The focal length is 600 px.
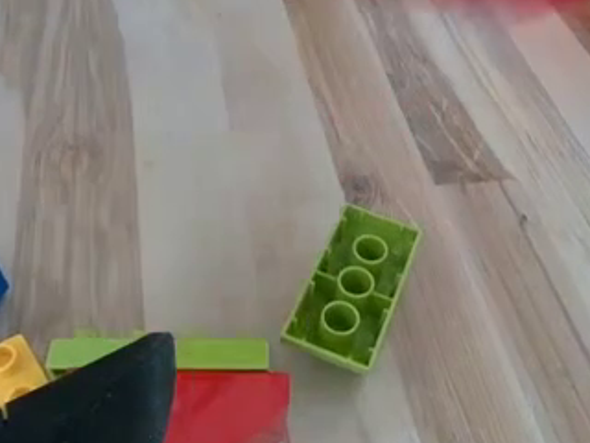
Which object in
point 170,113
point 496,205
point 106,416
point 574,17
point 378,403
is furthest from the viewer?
point 574,17

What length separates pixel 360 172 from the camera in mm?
277

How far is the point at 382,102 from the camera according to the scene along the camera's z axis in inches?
12.16

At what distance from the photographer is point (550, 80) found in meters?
0.333

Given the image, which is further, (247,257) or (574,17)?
(574,17)

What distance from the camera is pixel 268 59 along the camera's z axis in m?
0.324

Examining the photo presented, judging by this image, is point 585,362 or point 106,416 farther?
point 585,362

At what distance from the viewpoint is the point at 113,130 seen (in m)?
0.282

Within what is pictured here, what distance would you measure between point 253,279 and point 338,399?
58 millimetres

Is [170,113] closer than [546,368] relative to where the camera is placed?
No

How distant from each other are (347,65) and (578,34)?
0.156m

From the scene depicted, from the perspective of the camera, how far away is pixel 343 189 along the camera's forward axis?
0.882 feet

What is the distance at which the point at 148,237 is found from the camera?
244 millimetres

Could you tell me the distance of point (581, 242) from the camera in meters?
0.258

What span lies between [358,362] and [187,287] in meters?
0.074

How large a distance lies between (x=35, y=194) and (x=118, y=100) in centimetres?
6.6

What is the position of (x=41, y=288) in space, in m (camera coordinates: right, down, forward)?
(-0.093, 0.025, 0.226)

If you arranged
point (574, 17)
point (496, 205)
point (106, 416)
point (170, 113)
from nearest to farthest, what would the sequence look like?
point (106, 416)
point (496, 205)
point (170, 113)
point (574, 17)

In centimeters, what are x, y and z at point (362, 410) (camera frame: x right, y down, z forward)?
(2.3, 6.5, 20.3)

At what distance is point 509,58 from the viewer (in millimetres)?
345

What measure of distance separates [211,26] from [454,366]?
0.745 ft

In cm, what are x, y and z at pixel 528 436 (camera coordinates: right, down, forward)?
(8.2, 7.5, 20.0)

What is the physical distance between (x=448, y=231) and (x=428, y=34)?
149 millimetres
